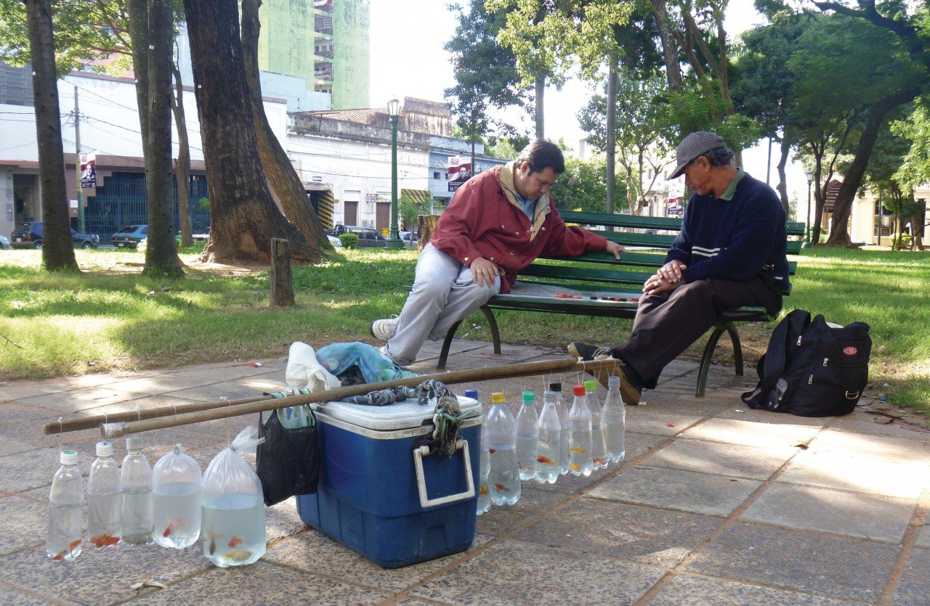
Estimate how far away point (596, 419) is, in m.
3.410
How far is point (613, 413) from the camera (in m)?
3.518
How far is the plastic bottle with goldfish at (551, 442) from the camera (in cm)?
318.9
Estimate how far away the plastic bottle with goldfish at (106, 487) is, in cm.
246.5
